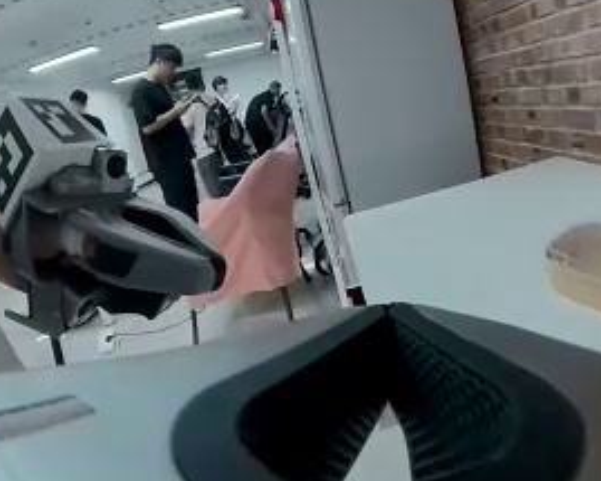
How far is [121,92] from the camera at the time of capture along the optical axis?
462.3cm

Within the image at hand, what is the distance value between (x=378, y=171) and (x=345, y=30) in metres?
0.466

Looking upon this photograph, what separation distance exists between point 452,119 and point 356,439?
3.664 ft

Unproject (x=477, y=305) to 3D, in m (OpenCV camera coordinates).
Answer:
(0.203, 0.087, 0.374)

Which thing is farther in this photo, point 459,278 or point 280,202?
point 280,202

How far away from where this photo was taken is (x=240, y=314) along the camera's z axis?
2027mm

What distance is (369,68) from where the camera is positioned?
93.6cm

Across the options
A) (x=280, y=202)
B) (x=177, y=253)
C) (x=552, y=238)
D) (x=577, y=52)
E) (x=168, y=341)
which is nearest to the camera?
(x=177, y=253)

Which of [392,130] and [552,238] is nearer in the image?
[552,238]

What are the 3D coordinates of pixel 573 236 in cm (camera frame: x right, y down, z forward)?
(32.8, 1.4, 33.4)

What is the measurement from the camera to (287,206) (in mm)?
1555

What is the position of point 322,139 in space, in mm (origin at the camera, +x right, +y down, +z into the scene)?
(61, -305, 1011)

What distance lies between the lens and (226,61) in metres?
3.929

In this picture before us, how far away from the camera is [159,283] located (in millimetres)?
223

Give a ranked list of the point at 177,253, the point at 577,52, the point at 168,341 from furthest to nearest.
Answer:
1. the point at 168,341
2. the point at 577,52
3. the point at 177,253

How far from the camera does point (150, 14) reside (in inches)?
153.53

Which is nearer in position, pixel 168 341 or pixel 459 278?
pixel 459 278

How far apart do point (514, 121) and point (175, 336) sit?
6.361 ft

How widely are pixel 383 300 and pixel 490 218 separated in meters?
0.277

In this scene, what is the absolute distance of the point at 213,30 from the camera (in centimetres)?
386.8

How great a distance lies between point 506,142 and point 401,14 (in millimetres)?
563

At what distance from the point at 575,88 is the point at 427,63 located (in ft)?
1.645

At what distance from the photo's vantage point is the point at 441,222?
1.984 ft
